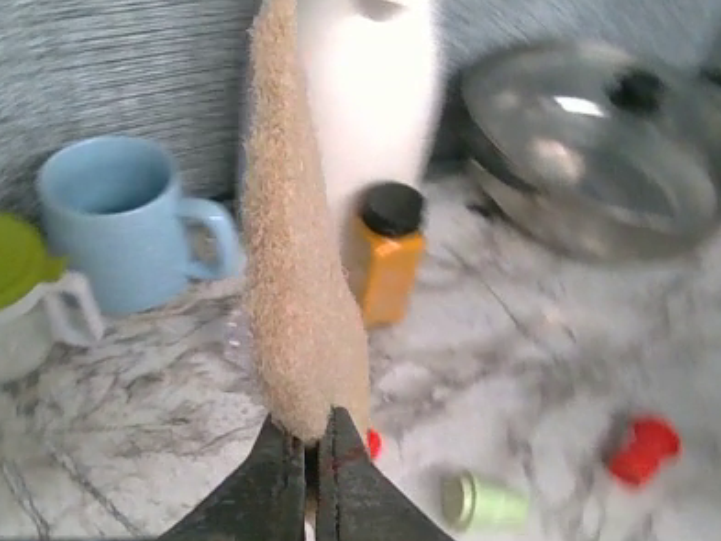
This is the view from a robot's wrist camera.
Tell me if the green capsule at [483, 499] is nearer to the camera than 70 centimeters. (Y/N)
Y
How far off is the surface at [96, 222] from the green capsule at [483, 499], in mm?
roughly 289 millimeters
